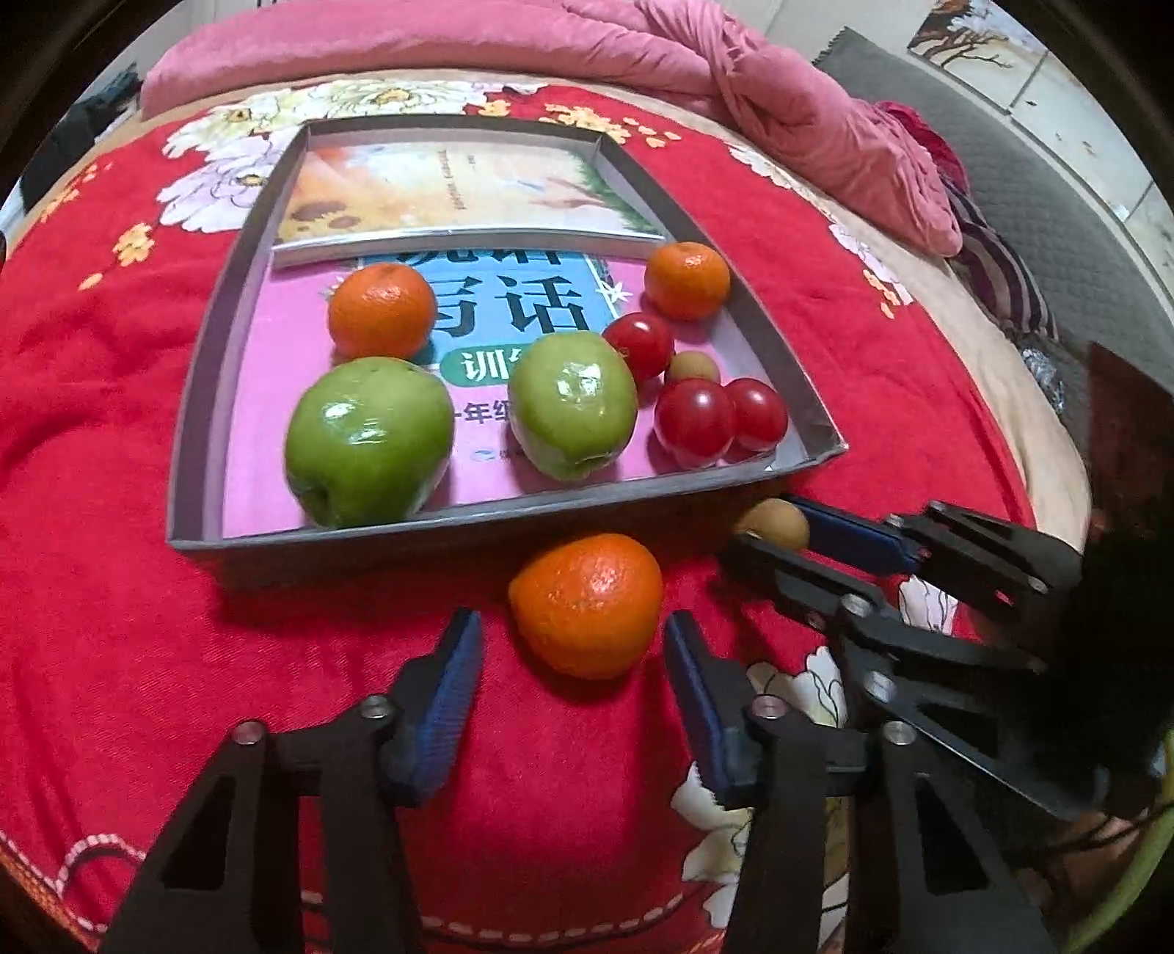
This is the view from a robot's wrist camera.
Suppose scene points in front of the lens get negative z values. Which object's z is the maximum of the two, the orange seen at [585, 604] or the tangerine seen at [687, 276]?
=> the orange
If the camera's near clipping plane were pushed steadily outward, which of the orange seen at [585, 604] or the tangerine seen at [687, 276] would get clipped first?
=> the orange
